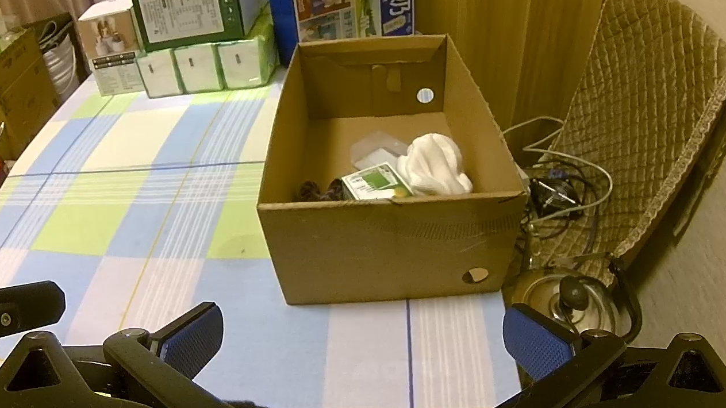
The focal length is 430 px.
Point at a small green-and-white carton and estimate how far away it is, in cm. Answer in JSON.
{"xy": [376, 183], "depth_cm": 44.7}
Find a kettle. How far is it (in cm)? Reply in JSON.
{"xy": [571, 306], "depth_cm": 50.2}
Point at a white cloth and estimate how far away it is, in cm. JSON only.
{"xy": [436, 164], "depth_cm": 44.5}
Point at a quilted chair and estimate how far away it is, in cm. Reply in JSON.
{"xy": [652, 110], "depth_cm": 64.9}
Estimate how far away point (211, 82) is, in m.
0.734
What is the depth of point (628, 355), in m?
0.076
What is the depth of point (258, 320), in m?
0.402
